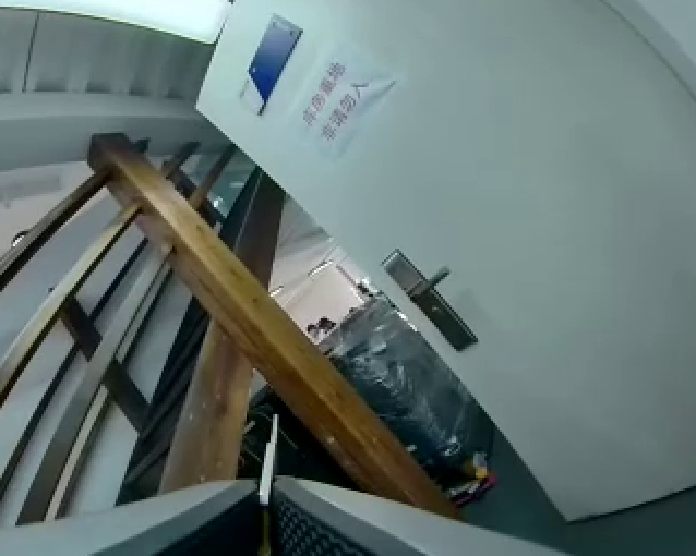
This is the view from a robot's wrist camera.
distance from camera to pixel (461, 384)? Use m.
1.773 meters
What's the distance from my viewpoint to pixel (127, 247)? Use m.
2.324 meters
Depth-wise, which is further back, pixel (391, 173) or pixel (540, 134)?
pixel (391, 173)
